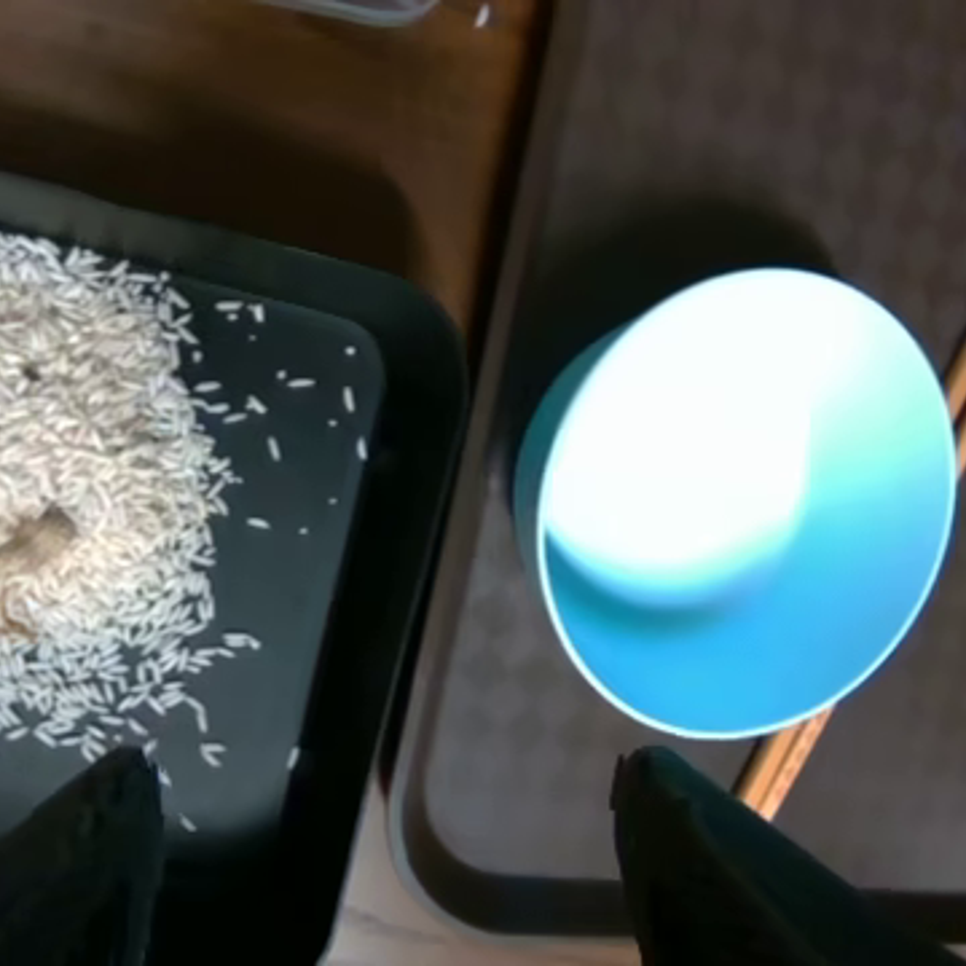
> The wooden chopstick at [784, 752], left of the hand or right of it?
Right.
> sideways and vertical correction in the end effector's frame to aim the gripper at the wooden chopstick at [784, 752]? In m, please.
Right by 0.133 meters and down by 0.133 meters.
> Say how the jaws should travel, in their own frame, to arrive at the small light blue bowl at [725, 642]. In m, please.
Right by 0.101 meters, down by 0.081 meters and forward by 0.138 meters.
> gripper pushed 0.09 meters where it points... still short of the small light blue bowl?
Yes.
